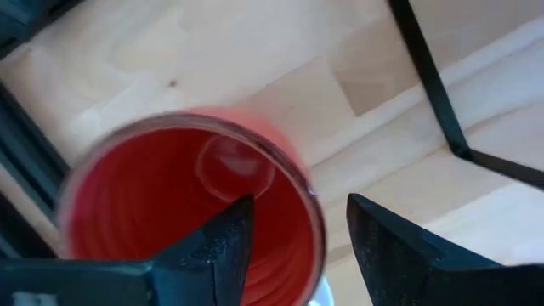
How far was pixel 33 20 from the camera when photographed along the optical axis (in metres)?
0.151

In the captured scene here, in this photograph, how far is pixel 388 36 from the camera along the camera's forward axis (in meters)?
0.166

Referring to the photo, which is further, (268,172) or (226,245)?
(268,172)

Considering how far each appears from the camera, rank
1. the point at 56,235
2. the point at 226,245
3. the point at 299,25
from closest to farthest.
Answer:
1. the point at 226,245
2. the point at 299,25
3. the point at 56,235

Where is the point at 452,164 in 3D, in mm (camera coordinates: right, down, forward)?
(122, 6, 186)

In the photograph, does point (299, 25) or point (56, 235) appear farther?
point (56, 235)

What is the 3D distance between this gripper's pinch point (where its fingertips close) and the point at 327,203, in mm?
90

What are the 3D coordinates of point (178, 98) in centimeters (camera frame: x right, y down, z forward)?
(-6.2, -3.7, 17.7)

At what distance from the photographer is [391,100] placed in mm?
176

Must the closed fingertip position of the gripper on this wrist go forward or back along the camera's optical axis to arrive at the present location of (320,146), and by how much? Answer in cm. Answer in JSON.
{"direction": "forward", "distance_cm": 7.4}

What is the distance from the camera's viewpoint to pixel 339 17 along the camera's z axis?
164 mm

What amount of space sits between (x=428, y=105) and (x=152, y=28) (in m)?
0.180

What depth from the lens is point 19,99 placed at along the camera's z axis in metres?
0.177

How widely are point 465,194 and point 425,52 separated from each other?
0.336 feet

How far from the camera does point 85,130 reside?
0.182 m

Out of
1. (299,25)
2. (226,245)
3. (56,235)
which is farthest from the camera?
(56,235)

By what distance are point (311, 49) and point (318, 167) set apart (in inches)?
2.98

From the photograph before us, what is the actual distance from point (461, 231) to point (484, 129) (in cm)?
7.5

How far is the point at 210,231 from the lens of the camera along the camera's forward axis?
0.072 metres

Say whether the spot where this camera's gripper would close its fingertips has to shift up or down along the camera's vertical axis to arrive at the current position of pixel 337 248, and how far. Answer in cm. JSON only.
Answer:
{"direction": "down", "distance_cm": 5.0}

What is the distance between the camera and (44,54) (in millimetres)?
170

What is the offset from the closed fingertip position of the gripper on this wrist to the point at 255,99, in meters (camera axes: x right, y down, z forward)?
(-0.022, -0.055, 0.067)

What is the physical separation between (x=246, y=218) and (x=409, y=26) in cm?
15.5

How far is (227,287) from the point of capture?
0.069 metres

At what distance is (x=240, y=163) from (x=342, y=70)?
8.9 centimetres

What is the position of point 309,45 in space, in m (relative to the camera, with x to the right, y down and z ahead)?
(0.022, -0.068, 0.168)
